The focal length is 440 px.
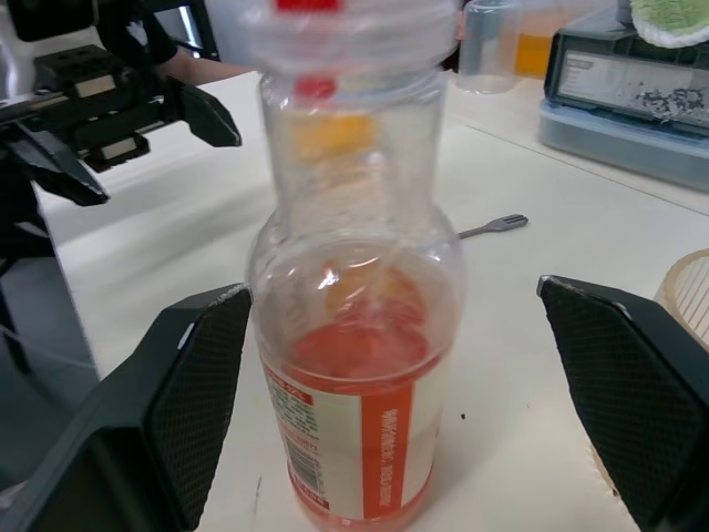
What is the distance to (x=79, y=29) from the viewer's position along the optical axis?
9.15 inches

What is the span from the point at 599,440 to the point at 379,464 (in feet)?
0.242

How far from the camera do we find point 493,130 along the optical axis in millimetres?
453

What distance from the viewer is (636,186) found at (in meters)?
0.351

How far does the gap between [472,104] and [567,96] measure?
0.430 ft

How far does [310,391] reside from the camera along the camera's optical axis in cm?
11.6

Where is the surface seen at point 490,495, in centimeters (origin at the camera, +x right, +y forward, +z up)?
(5.8, 18.2, -9.9)

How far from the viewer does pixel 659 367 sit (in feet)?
0.211

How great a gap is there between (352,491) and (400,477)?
0.055 feet

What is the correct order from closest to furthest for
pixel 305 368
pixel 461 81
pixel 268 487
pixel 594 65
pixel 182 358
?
pixel 182 358
pixel 305 368
pixel 268 487
pixel 594 65
pixel 461 81

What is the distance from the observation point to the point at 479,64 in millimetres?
504

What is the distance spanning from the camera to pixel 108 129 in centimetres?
24.4

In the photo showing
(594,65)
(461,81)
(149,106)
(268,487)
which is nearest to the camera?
(268,487)

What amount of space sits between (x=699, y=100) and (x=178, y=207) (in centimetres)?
42.8

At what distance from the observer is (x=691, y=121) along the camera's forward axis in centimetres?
33.4

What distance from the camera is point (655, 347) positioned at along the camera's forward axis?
66mm

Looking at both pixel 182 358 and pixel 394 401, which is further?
pixel 394 401

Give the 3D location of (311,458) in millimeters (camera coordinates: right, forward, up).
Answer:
(-13, 138, -62)

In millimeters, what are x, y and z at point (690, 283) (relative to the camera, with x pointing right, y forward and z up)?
(123, 156, -8)

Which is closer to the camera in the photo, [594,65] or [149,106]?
[149,106]

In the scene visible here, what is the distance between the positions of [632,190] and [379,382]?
1.104 ft

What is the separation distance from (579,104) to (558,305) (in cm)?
36.5

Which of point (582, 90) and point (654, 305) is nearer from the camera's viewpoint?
point (654, 305)
